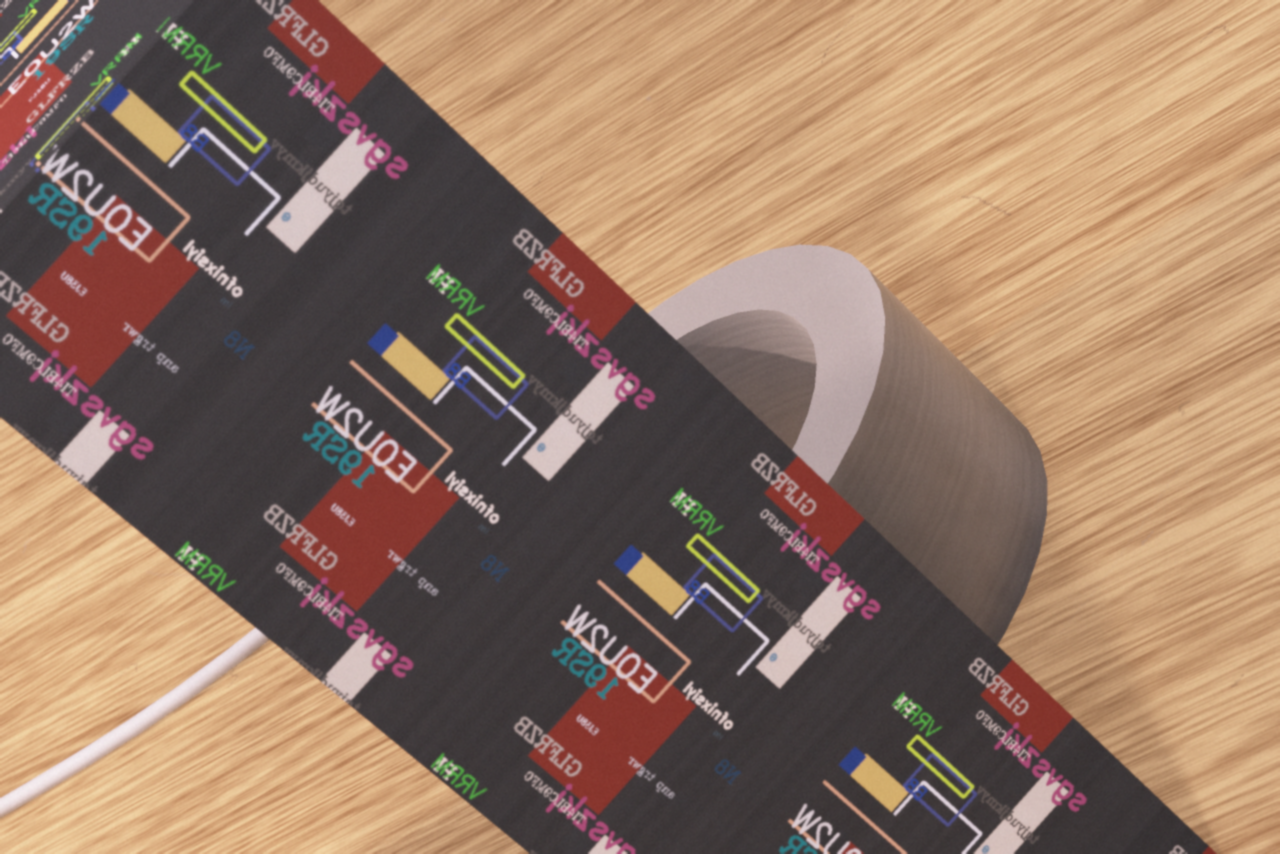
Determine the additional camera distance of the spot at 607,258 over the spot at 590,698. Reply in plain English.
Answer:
It's 0.340 m farther away.
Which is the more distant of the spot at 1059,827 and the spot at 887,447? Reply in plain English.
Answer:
The more distant is the spot at 887,447.
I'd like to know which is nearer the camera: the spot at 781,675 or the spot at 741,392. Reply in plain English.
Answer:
The spot at 781,675 is nearer the lens.
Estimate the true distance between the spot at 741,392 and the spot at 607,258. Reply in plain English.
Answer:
They're about 0.160 m apart.
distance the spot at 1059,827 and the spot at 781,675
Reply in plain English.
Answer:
Around 0.056 m, point to point.
